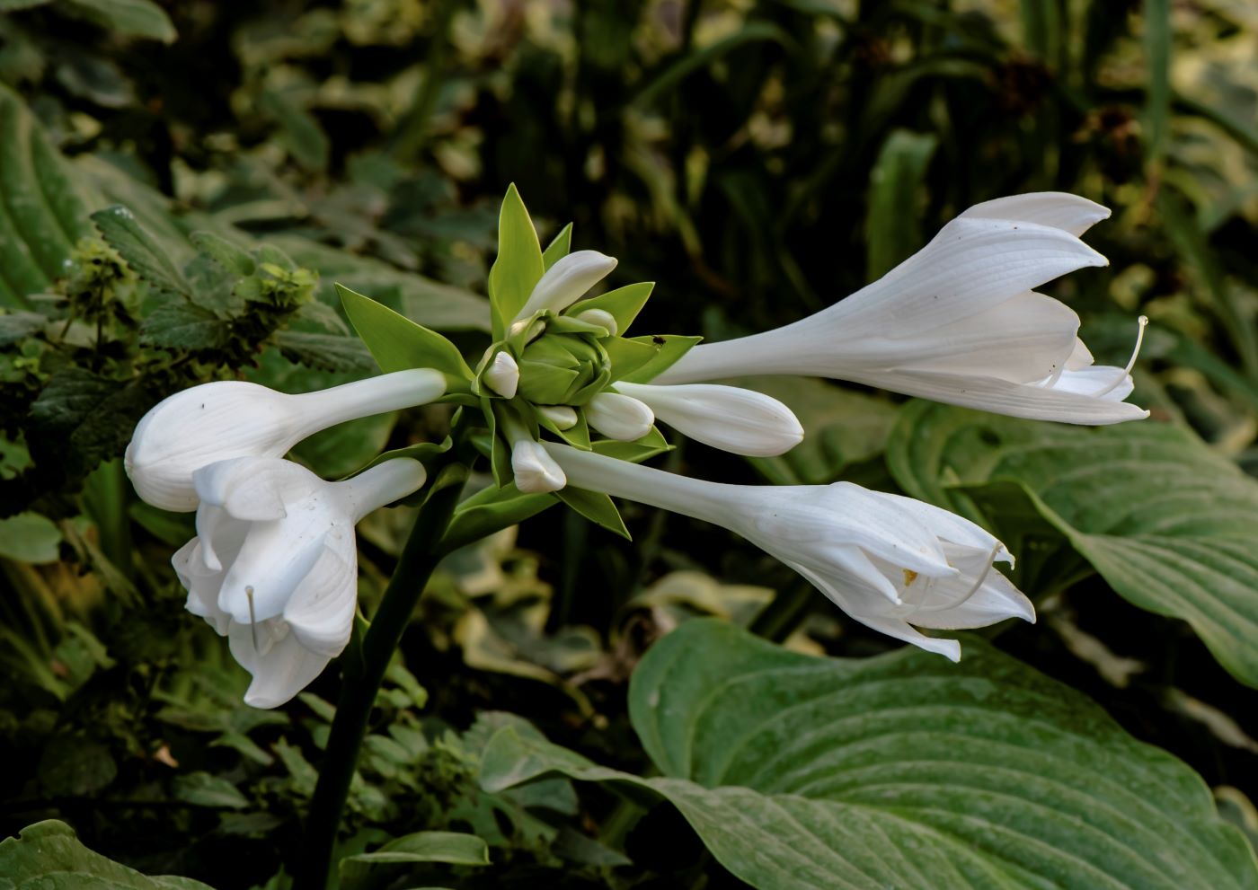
Question: Is the blurred leaf @ x=897, y=200 more than 3.2 centimeters wide, edge to edge? Write 1 for yes and 0 for no.
Answer: 0

Question: Which one is less deep in the scene, the white flower tube @ x=955, y=324 or the blurred leaf @ x=897, y=200?
Answer: white flower tube

